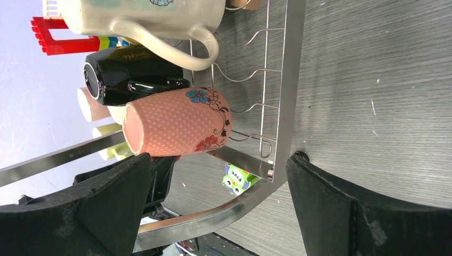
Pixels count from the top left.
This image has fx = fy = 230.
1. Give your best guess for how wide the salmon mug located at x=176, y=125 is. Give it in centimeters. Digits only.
7.1
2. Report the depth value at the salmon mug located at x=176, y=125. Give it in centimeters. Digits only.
23.5
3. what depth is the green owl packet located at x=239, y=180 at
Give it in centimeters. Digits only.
36.6
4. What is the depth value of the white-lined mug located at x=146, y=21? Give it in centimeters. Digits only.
20.5
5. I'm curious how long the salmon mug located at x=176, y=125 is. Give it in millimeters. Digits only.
120
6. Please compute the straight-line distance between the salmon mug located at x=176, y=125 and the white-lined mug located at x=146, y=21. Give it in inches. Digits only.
3.9
